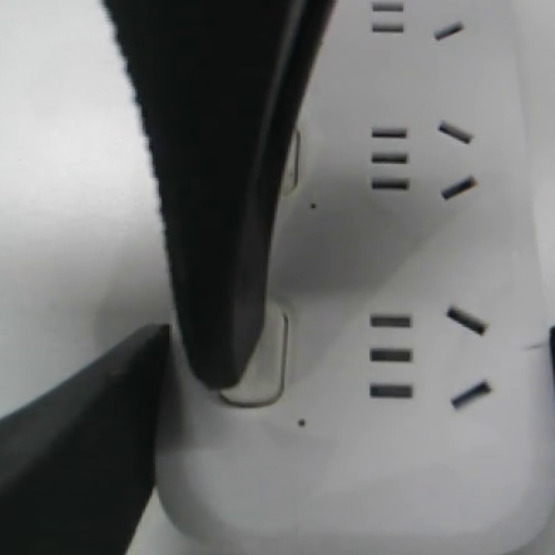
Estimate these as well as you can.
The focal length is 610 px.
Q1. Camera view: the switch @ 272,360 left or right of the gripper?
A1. Left.

